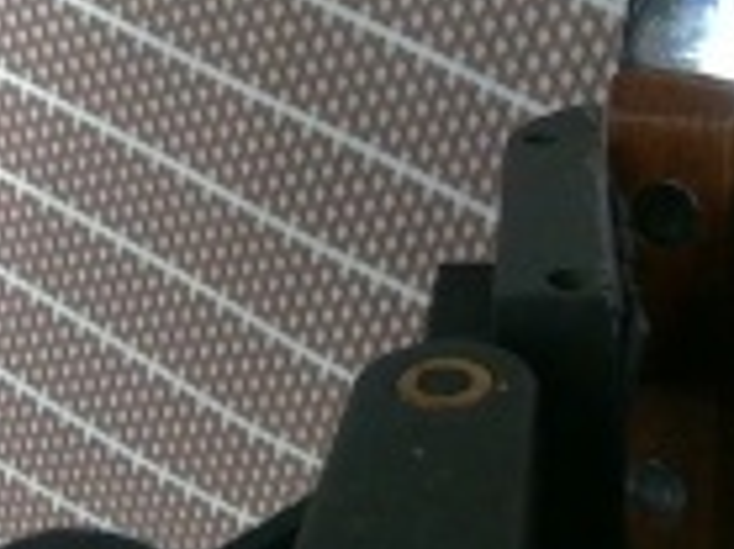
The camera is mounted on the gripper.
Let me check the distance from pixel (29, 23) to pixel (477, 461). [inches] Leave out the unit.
4.0

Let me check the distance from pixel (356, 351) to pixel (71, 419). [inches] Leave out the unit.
1.8

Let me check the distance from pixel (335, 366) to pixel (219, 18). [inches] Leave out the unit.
1.7

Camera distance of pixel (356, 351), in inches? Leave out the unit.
5.3

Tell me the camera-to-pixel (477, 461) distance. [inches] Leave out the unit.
2.6

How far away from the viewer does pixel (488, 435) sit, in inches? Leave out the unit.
2.7

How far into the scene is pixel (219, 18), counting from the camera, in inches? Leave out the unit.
5.2

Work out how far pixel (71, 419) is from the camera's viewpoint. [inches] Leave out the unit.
6.4

